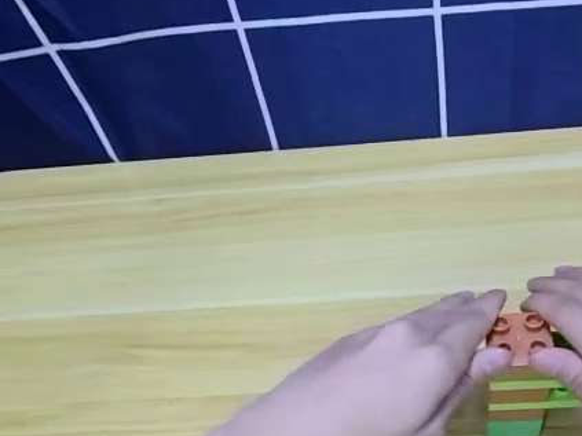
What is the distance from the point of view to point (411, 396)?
251 millimetres

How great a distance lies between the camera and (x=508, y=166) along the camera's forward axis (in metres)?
0.517

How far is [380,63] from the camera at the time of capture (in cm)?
55.1

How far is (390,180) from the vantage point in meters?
0.534

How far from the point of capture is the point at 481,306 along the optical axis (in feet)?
0.972

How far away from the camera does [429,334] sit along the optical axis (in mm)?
268

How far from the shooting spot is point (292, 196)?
53.9cm

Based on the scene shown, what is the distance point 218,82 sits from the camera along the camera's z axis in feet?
1.926

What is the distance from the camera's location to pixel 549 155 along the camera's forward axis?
1.711 feet
